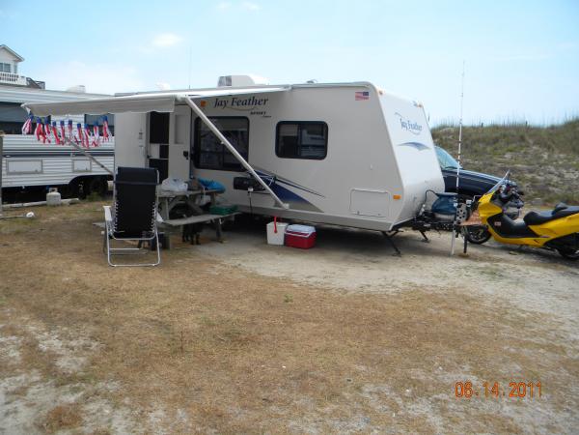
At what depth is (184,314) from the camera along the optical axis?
471 centimetres

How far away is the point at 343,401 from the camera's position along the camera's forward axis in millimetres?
3293

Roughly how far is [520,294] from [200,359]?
3876 mm

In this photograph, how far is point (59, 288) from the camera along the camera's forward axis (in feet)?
17.3

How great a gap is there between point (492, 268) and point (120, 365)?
5.25 meters

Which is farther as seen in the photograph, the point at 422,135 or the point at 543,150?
the point at 543,150

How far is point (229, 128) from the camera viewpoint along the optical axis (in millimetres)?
8711

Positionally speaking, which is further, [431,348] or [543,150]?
[543,150]

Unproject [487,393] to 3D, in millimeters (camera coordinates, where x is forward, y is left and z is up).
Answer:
(3480, -1335, -1185)

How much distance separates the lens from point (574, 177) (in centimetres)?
1680

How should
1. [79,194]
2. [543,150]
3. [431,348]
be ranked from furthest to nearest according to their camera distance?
[543,150] → [79,194] → [431,348]

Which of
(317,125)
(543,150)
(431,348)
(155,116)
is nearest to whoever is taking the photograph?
(431,348)

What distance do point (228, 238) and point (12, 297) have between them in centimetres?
384

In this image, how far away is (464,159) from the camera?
19.3 m

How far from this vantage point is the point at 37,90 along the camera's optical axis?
1085 cm

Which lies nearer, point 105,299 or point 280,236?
point 105,299

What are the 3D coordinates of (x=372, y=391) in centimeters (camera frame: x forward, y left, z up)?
(344, -55, -116)

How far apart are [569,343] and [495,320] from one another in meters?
0.67

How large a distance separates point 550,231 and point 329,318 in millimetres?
4491

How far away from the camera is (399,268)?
22.7 feet

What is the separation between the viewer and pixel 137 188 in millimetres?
6465

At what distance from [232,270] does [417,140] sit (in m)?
3.72

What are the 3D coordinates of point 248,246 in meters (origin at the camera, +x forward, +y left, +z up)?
(7.81, 0.62, -0.44)
